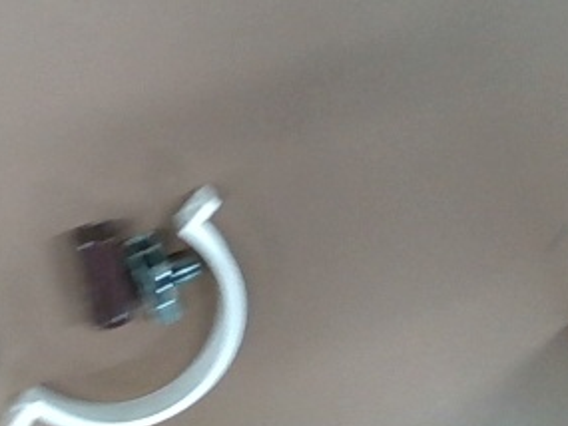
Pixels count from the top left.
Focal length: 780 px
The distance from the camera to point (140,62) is 17.4in.
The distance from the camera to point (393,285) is 21.9in.
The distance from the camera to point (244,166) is 19.1in.
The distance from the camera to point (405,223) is 21.2in.
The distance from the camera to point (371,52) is 19.2in.
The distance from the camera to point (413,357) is 23.0in.
